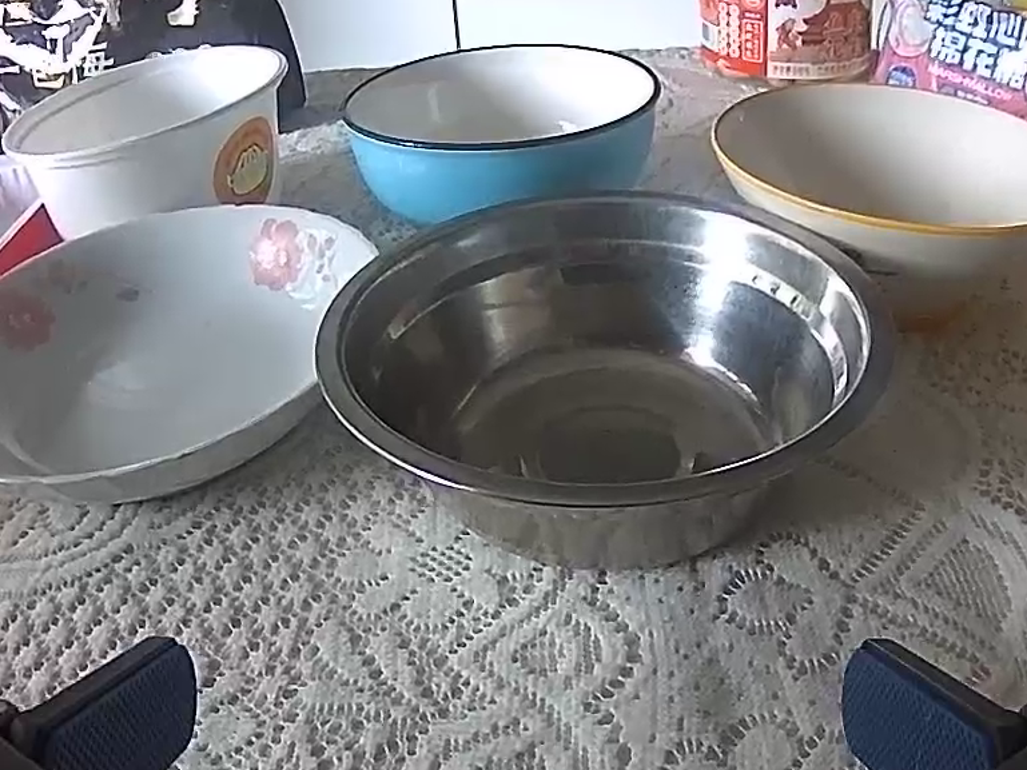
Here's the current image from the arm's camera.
Is the steel bowl seen at (602,379) narrow enough for the fingers, given they open to 7.9 cm?
No
For the white bowl seen at (943,192) to reach the location of the steel bowl seen at (602,379), what distances along the camera's left/right, up/down and forward/back are needed? Answer in cm. A rough figure will do.
16 left / 9 down / 5 back
